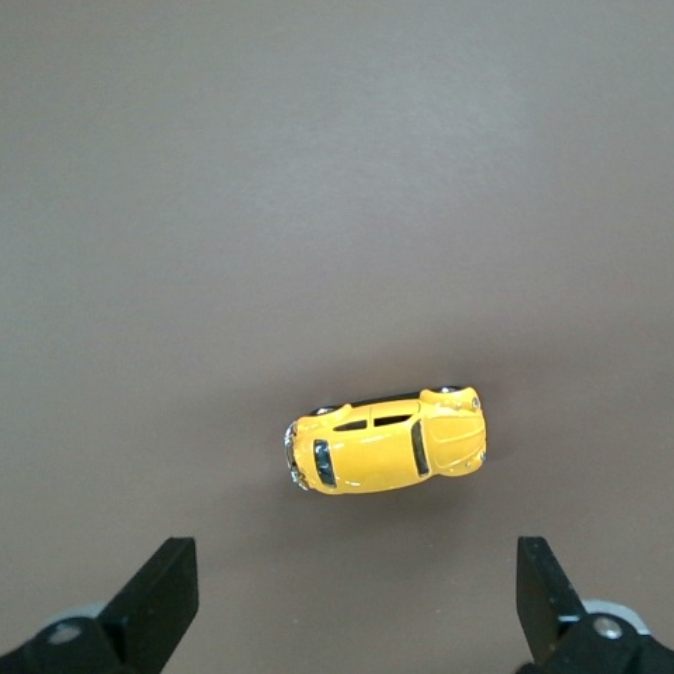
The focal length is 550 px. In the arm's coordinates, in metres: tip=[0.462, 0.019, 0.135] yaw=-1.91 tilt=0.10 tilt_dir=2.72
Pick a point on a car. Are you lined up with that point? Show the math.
Car: pixel (396, 441)
Where the gripper would land: (374, 423)
Error right in the picture ≈ 0.012 m
Error up in the picture ≈ -0.009 m
Picture right, in the arm's axes = (cos(yaw), sin(yaw)) = (cos(-1.91), sin(-1.91)) = (-0.333, -0.943)
Picture up, in the arm's axes = (-sin(yaw), cos(yaw)) = (0.943, -0.333)
Move = error right × picture right + error up × picture up = 0.012 × (-0.333, -0.943) + (-0.009) × (0.943, -0.333) = (-0.012, -0.008) m
New position = tip + move = (0.462, 0.019) + (-0.012, -0.008) = (0.450, 0.011) m
Length of the move = √((-0.012)² + (-0.008)²) = 0.014 m
Lined up (within 0.02 m)? 0.014 < 0.02, so yes
